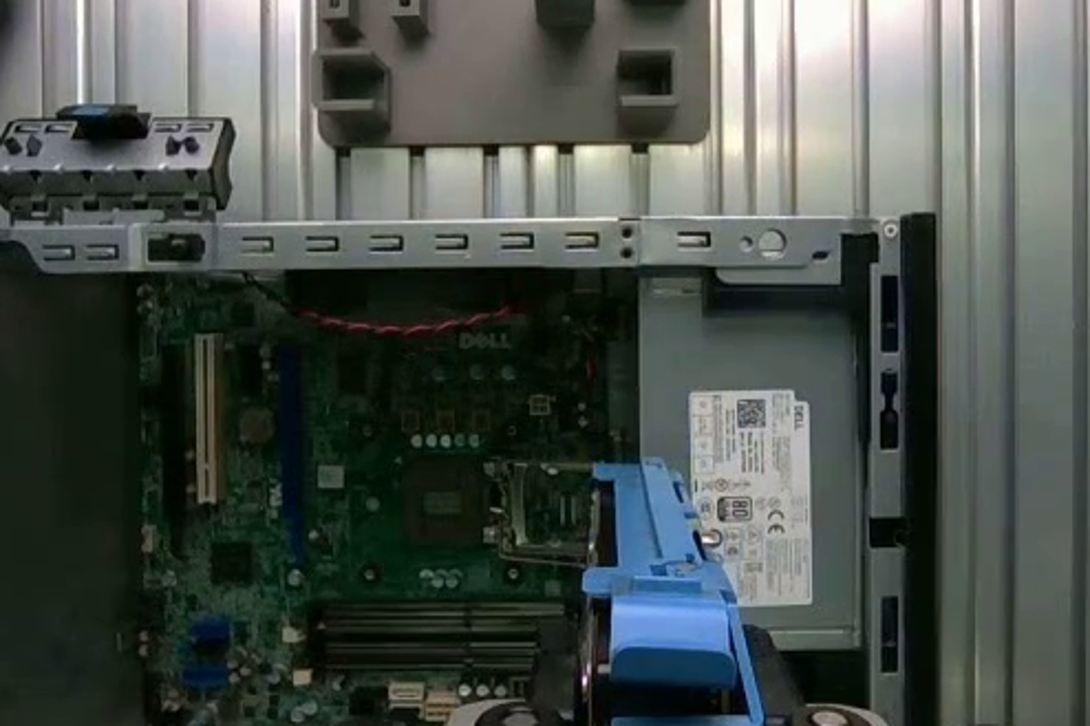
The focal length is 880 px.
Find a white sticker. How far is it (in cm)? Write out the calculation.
Pixel: (751, 435)
Edge pixels: (748, 390), (755, 604)
Size in the image = √((755 - 748)² + (604 - 390)²) = 214 px
Physical size ≈ 7.6 cm
Distance from the camera = focal length · physical size / size in the image = 880 · 7.6 / 214 = 31.3 cm
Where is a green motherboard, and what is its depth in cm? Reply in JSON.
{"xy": [367, 504], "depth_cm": 44.8}
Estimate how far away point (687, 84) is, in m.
0.459
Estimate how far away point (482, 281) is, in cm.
31.1
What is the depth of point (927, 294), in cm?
29.6
